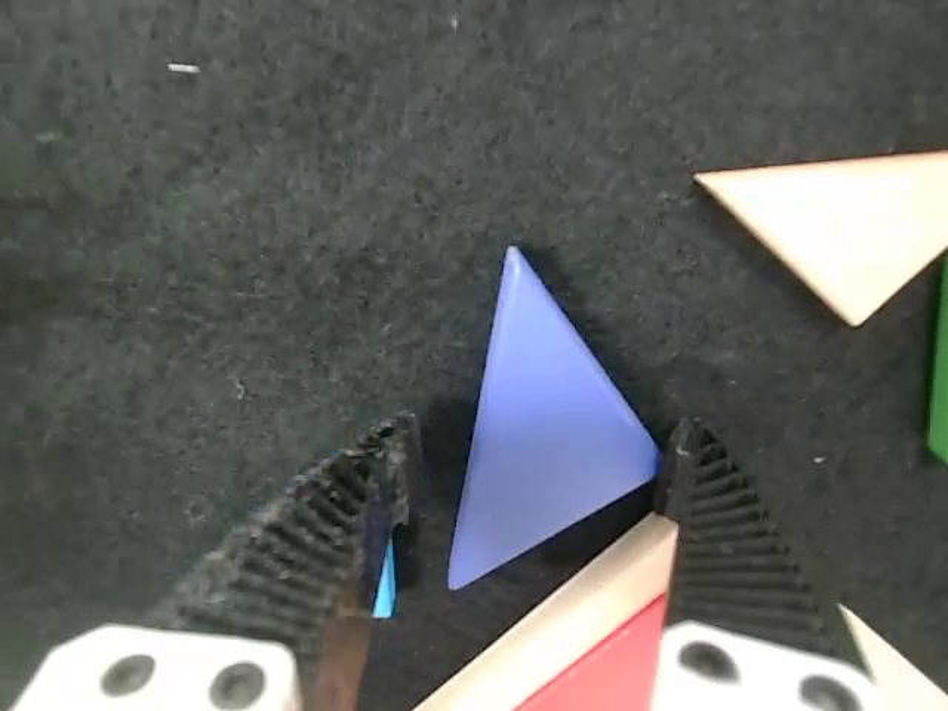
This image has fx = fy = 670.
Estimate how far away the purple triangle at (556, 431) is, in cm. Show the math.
Real size ≈ 3.3 cm
Edges: (476, 416), (658, 450)
Apparent size = √((658 - 476)² + (450 - 416)²) = 185 px
Depth = focal length · real size / apparent size = 670 · 3.3 / 185 = 12.0 cm
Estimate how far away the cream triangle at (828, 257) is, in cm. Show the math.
Real size ≈ 2.5 cm
Edges: (820, 161), (834, 312)
Apparent size = √((834 - 820)² + (312 - 161)²) = 152 px
Depth = focal length · real size / apparent size = 670 · 2.5 / 152 = 11.0 cm
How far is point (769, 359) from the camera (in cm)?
12.3
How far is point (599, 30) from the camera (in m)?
0.105
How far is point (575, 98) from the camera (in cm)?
10.8
